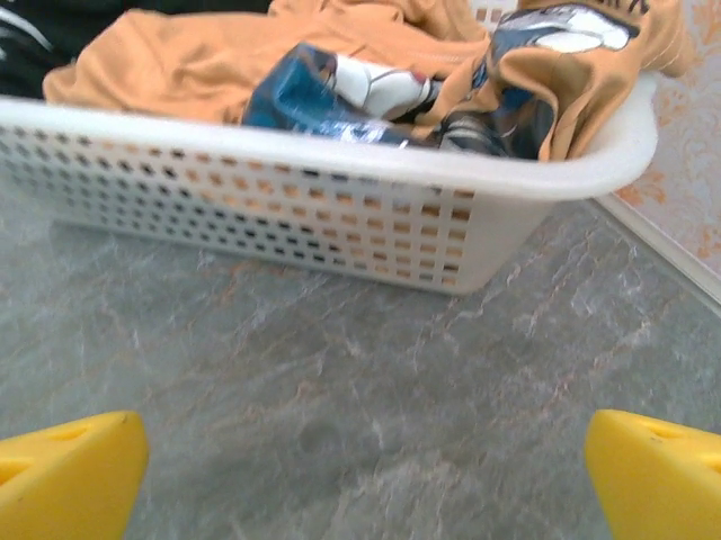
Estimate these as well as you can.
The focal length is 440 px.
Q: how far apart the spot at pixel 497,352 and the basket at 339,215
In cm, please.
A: ~9.8 centimeters
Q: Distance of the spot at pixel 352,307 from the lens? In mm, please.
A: ~222 millimeters
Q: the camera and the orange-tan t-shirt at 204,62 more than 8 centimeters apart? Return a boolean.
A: true
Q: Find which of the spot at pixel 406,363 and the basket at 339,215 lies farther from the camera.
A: the spot at pixel 406,363
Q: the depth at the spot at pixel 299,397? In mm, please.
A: ~191 millimeters
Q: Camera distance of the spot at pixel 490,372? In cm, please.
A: ~19.6 centimeters
